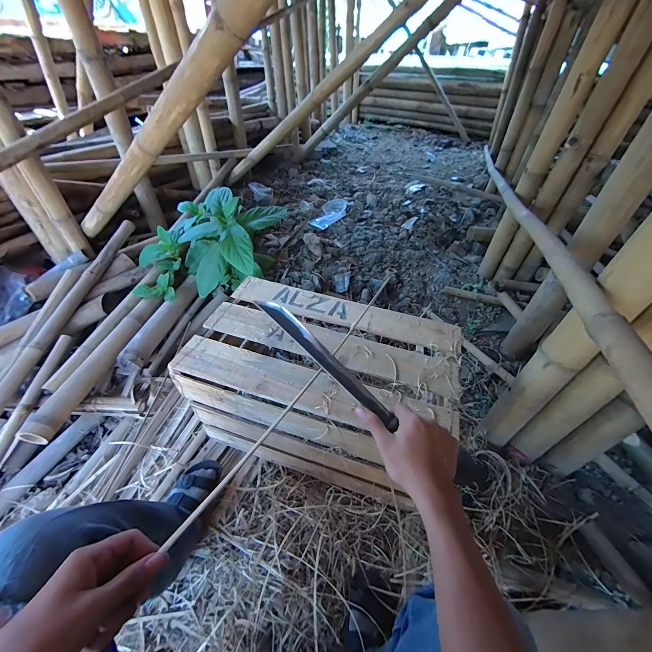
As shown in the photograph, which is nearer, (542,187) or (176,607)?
(176,607)

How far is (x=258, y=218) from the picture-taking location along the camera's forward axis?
43.90 inches

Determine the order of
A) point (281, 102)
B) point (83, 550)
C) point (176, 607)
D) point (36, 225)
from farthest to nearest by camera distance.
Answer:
point (281, 102), point (36, 225), point (176, 607), point (83, 550)

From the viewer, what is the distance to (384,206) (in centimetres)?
201.2

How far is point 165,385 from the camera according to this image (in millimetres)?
922

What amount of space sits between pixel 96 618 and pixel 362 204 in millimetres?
2128

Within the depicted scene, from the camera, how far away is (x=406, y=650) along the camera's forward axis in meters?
0.334

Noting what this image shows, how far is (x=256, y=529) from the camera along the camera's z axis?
2.272 feet

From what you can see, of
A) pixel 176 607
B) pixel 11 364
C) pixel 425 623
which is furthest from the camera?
pixel 11 364

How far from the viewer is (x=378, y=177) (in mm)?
2431

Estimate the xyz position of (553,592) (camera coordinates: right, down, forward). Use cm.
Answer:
(46.8, 54.9, 58.6)

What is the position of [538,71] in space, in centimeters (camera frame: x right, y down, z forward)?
(122.2, -146.7, 164.0)

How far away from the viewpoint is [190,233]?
3.772 feet

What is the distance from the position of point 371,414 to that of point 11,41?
9.428ft

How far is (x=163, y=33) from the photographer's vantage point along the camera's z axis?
1.353 metres

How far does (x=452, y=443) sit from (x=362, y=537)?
495 millimetres

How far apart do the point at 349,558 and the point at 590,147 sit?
1547mm

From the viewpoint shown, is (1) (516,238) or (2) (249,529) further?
(1) (516,238)

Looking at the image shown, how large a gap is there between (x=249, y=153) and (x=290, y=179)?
63.4 cm

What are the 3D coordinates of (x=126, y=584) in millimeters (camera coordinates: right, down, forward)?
(-178, 230, 254)

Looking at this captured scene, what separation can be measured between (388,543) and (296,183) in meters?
2.210

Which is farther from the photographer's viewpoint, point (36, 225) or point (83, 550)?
point (36, 225)

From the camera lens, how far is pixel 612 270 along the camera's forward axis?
0.491 metres
